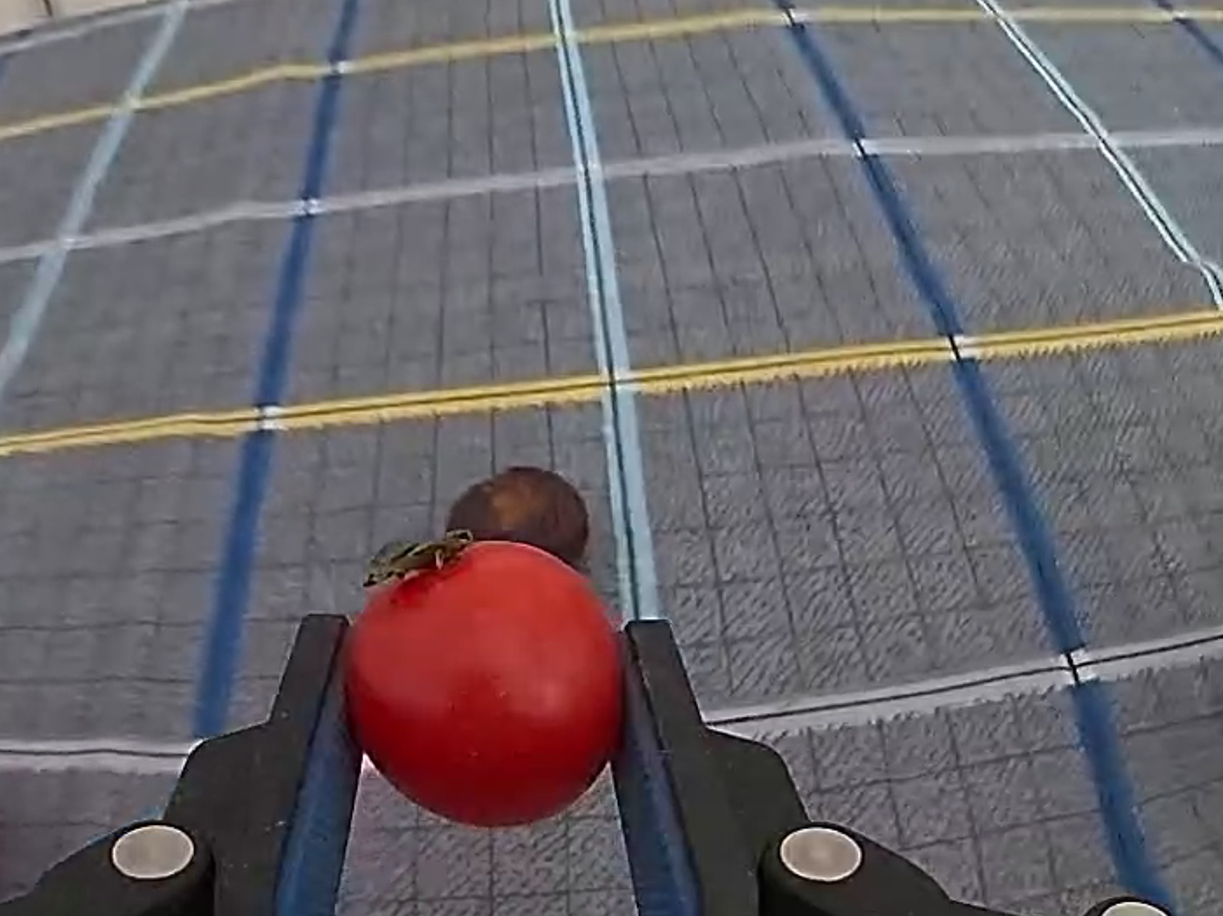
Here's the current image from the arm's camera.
(1) Estimate depth: the red tomato seen at (478, 670).
Solution: 9.7 cm.
(2) teleop here, will the red tomato seen at (478, 670) fit between the pads at 4 cm open? Reply YES or NO.
Solution: YES.
